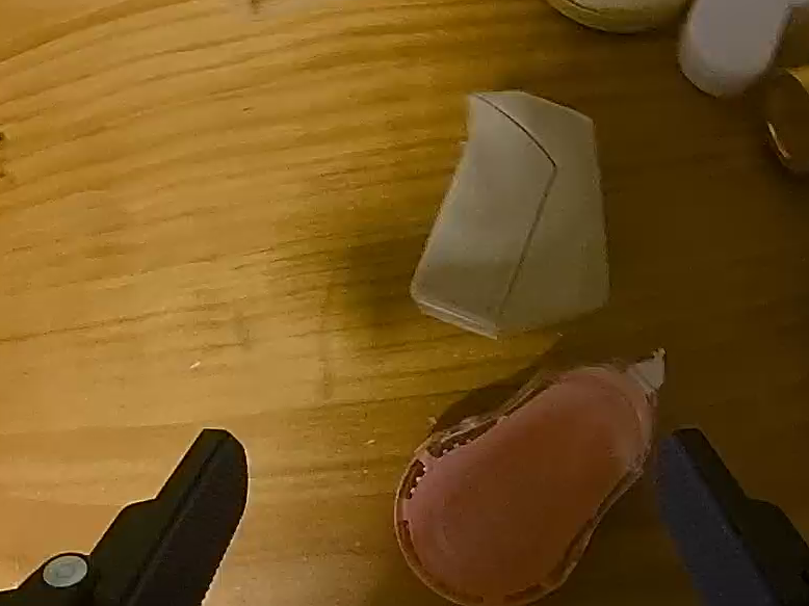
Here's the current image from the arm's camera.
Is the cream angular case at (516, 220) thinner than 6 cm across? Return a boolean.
True
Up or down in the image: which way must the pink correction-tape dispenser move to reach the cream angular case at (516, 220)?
Up.
